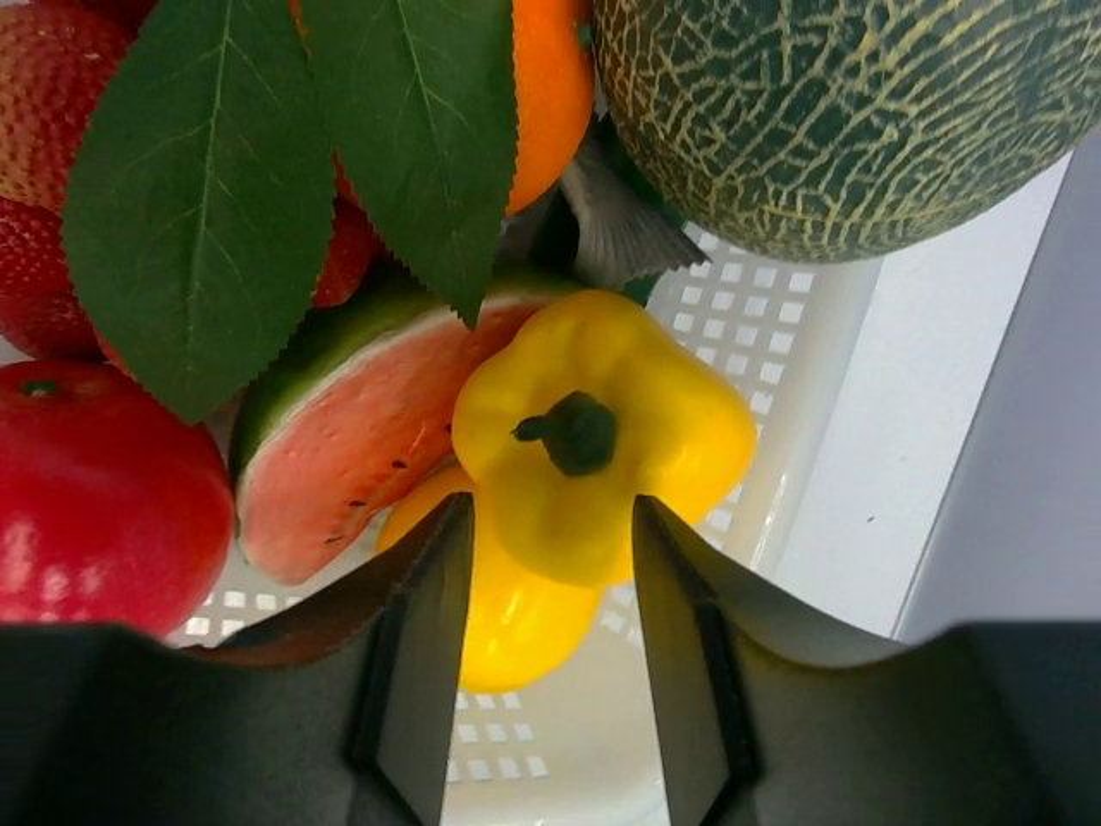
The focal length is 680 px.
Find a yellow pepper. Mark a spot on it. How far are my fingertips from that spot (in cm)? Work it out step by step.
Where the fingertips would meet: at (549, 508), depth ≈ 14.9 cm
Yellow pepper: at (594, 413), depth ≈ 15.8 cm
Forward = object depth − fingertip depth = 15.8 − 14.9 = 0.9 cm
Right of the fingertips ≈ 1.0 cm
Down from the fingertips ≈ -2.1 cm
Total distance = √(forward² + right² + down²) = √(0.9² + 1.0² + (-2.1)²) = 2.5 cm
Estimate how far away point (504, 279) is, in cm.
19.1
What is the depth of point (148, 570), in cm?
16.1
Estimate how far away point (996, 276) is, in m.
0.403
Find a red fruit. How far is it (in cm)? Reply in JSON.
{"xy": [116, 503], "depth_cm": 15.5}
